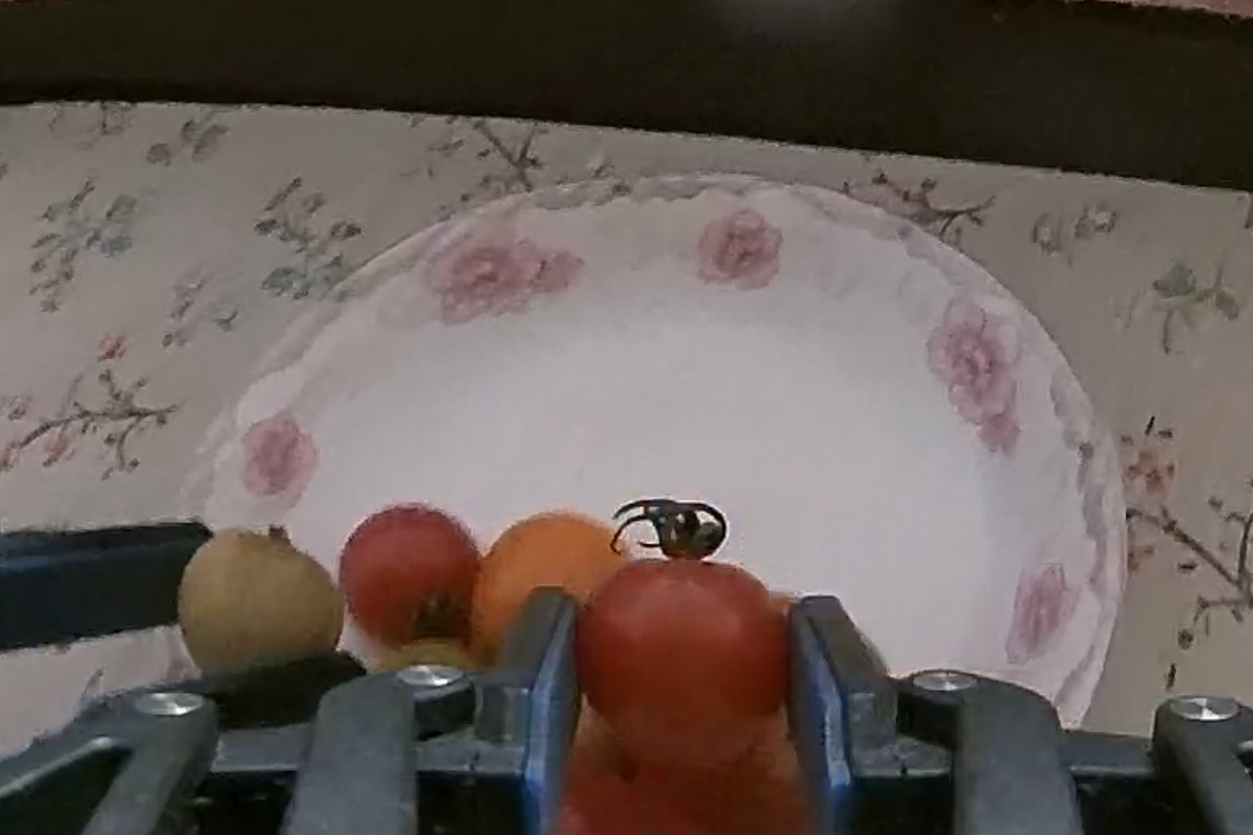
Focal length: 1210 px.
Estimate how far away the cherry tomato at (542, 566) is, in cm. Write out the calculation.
True size ≈ 2.9 cm
Opposite edges: (472, 613), (605, 526)
Size in the image = √((605 − 472)² + (613 − 526)²) = 159 px
Distance from the camera = focal length × true size / size in the image = 1210 × 2.9 / 159 = 22.1 cm
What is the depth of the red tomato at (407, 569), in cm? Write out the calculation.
True size ≈ 2.7 cm
Opposite edges: (391, 644), (422, 506)
Size in the image = √((422 − 391)² + (644 − 506)²) = 141 px
Distance from the camera = focal length × true size / size in the image = 1210 × 2.7 / 141 = 23.2 cm
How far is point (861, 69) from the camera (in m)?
0.31
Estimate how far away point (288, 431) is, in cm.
25.1
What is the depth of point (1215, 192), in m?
0.29
